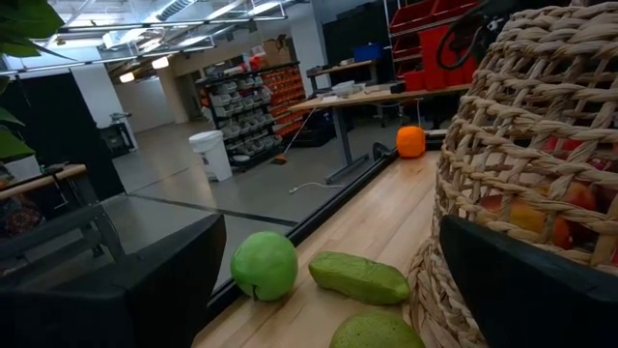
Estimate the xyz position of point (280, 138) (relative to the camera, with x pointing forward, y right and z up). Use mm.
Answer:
(4531, -449, 550)

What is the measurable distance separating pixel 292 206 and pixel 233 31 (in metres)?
4.172

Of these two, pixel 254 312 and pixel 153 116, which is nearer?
pixel 254 312

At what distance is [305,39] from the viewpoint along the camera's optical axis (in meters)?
5.332

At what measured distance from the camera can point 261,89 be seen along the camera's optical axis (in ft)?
14.230

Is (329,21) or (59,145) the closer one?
(59,145)

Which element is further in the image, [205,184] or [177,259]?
[205,184]

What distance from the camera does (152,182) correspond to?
14.464ft

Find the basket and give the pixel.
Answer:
[522, 145]

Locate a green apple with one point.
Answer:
(265, 265)

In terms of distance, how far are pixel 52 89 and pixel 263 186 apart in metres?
2.504

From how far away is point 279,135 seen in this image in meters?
4.539

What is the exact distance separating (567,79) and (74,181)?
109.79 inches

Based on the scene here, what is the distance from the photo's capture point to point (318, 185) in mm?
3032

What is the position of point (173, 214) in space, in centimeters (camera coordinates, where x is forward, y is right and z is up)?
(310.1, -137.6, -37.1)

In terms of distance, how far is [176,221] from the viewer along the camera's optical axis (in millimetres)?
2905

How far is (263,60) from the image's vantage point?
4738 mm

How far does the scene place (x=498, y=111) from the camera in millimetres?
203

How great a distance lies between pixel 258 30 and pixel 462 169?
19.586 feet
